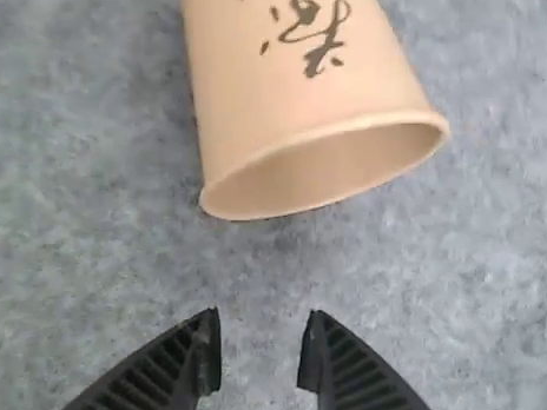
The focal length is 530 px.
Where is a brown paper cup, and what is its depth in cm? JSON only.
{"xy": [314, 111], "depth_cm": 12.6}
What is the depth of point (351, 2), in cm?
14.2
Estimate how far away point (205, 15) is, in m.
0.151
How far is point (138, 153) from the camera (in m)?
0.185
